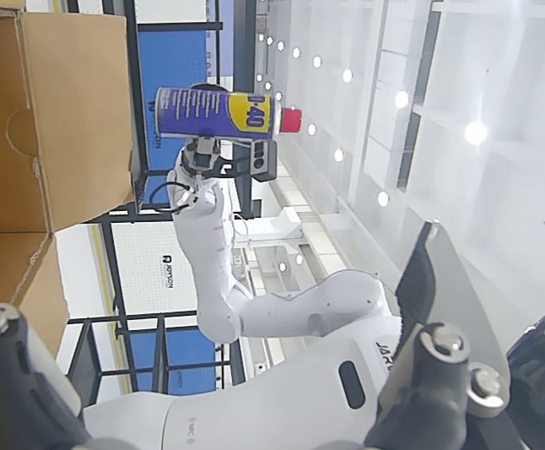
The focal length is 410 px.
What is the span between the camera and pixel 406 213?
5583mm

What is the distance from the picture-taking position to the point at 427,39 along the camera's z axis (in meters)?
4.96

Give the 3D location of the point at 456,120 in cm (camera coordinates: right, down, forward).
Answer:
(210.2, -119.7, 477.9)

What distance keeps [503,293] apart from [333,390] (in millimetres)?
4566

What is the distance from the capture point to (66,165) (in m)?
0.40

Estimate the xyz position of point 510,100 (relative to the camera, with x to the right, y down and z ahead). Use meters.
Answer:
(2.390, -1.254, 4.207)

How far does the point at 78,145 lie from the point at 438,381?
0.41m

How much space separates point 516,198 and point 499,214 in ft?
0.84

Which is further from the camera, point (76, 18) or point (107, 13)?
point (107, 13)

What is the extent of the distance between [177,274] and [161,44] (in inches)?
80.17

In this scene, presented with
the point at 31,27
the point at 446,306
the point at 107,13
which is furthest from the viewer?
the point at 107,13

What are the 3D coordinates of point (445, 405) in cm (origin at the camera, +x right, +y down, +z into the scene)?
(3.1, 3.2, 7.6)

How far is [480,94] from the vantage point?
4485 millimetres

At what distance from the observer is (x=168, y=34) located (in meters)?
2.82

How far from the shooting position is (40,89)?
0.36 metres

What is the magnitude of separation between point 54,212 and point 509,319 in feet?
16.07

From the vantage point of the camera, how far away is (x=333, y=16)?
6266mm

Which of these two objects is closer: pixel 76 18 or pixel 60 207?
pixel 76 18

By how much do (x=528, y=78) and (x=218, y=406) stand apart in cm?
461.0

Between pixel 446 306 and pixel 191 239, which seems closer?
pixel 446 306

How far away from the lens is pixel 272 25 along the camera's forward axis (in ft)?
22.55

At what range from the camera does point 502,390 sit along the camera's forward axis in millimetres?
89

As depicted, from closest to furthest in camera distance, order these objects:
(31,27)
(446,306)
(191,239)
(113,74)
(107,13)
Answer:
(446,306) < (31,27) < (113,74) < (191,239) < (107,13)
